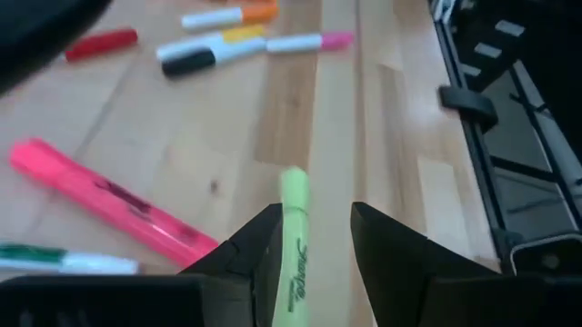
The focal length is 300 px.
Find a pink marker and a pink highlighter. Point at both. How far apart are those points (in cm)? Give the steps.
Pink marker: pixel (336, 40), depth ≈ 26.9 cm
Pink highlighter: pixel (37, 160), depth ≈ 14.0 cm
Difference in the image plane ≈ 19.8 cm
Depth difference = 26.9 - 14.0 = 12.9 cm
Straight-line distance = √(difference in the image plane² + depth difference²) = √(19.8² + 12.9²) = 23.6 cm
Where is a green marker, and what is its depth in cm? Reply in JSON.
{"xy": [296, 182], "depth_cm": 17.1}
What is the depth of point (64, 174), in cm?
14.0
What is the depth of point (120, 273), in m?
0.136
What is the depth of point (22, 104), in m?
0.167
